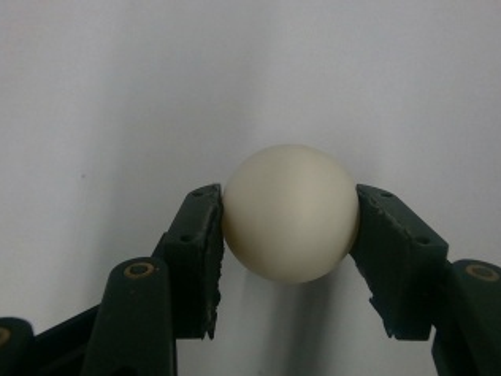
Input: How wide is the white ball from the gripper's point of view?
Output: Around 3.3cm.
Input: From this vantage point, how far off is the white ball?
Output: Around 7.8cm.
